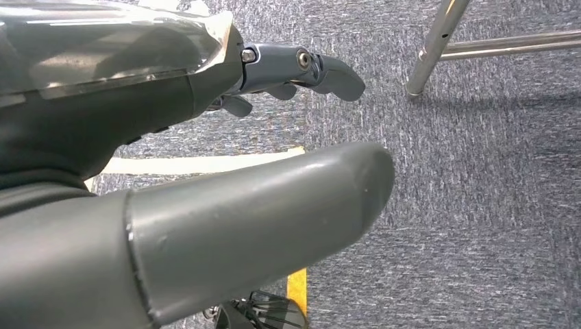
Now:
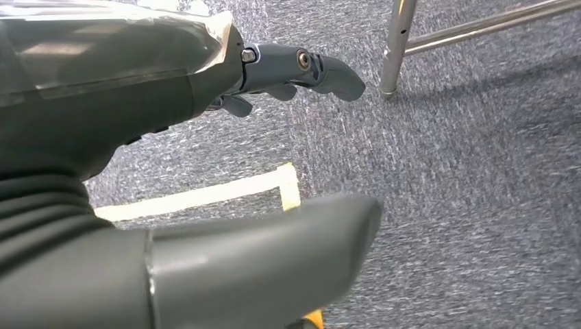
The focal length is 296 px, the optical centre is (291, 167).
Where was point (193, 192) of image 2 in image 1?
[201, 159]
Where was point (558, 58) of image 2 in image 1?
out of view
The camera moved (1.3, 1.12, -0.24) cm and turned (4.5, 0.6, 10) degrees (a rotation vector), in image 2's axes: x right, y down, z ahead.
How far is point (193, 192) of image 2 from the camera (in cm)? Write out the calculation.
Same point in image 1: (201, 159)
Lens distortion: small
Corrected for the turn = (201, 159) rotated by (-4.5, -0.6, -10) degrees = (199, 198)
Shift in x = 199 - 193 = 6 px, too small to triangulate
Depth ≈ 57.0 cm
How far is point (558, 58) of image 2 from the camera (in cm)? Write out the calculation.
Same point in image 1: out of view, so can't triangulate
Depth ≈ 55.4 cm
